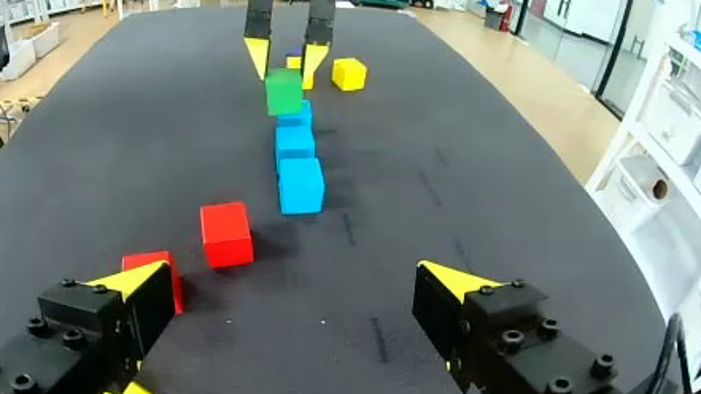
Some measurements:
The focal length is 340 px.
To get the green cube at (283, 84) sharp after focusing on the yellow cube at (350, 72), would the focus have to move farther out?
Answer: No.
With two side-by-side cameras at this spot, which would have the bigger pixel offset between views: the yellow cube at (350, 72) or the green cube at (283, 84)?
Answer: The green cube.
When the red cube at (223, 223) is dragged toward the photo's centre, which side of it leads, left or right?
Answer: Right.
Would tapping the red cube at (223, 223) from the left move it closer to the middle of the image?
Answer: Yes.
